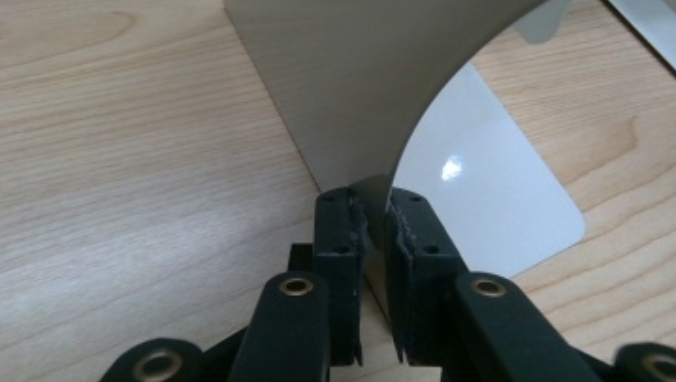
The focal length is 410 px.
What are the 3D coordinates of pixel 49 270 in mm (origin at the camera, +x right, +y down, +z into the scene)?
(-75, 20, 102)

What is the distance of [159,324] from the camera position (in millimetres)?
102

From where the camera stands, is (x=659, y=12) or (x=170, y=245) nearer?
(x=170, y=245)

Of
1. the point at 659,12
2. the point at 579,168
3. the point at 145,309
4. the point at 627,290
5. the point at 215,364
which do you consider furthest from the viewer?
the point at 659,12

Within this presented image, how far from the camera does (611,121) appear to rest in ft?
0.58

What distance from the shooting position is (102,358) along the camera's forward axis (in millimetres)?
96

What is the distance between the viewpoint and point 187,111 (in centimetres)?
13.4

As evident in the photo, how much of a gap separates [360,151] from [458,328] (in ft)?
0.14

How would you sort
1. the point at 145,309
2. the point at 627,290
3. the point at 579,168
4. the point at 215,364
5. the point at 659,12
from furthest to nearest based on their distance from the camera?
the point at 659,12, the point at 579,168, the point at 627,290, the point at 145,309, the point at 215,364

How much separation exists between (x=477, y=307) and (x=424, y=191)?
6.4cm

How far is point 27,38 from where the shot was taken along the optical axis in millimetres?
134

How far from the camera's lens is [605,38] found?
205mm

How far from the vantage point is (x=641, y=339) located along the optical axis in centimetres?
13.1

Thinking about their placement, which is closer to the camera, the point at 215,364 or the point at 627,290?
the point at 215,364

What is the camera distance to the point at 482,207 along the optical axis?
137 millimetres

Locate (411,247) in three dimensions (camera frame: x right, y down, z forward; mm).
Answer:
(14, 11, 78)

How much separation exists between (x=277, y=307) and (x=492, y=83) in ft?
0.48

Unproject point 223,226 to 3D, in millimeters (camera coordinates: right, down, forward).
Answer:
(-34, 10, 118)

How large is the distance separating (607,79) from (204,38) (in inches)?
6.97

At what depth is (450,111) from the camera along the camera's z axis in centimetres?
15.1

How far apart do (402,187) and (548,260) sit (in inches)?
2.28

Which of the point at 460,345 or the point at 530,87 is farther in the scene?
the point at 530,87

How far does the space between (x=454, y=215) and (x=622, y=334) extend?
0.07 metres
